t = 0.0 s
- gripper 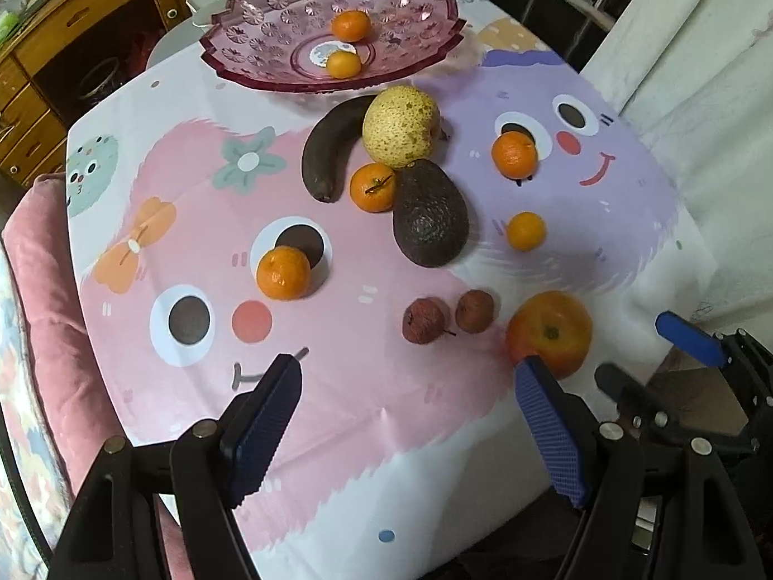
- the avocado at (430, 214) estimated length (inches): 3.2
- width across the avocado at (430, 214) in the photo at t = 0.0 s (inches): 2.2
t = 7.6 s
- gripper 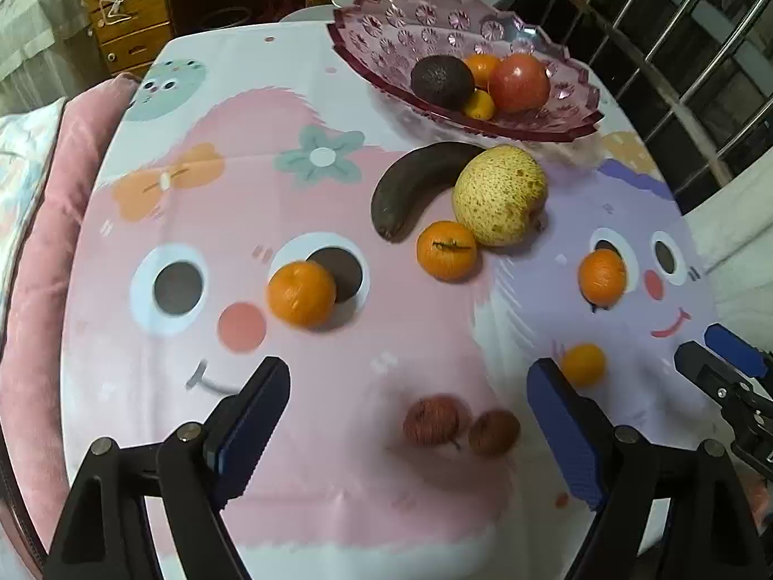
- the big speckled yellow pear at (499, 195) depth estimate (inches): 8.1
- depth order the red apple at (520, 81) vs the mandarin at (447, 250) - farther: red apple
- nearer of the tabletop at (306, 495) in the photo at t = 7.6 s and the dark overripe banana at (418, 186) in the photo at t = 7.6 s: tabletop
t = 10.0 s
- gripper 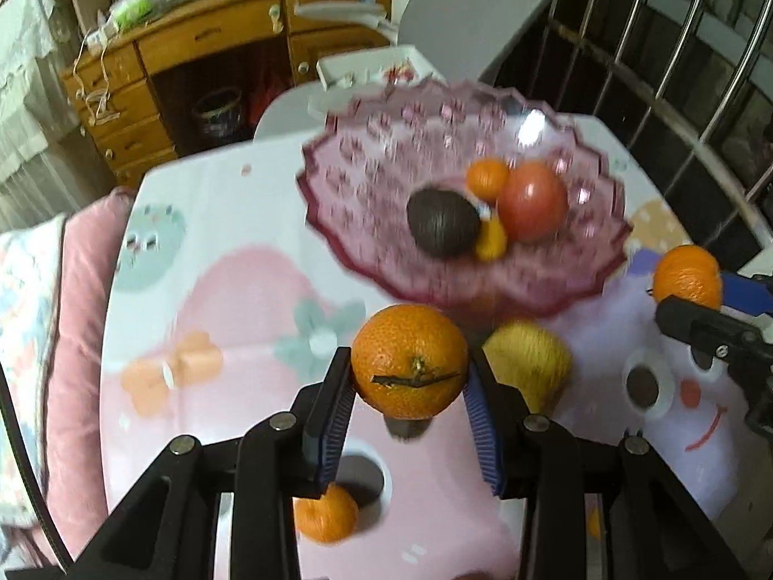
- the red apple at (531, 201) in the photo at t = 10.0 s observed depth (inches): 9.7
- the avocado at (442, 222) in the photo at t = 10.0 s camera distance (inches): 9.6
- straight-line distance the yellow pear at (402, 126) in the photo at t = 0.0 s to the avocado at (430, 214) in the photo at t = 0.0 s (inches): 2.9
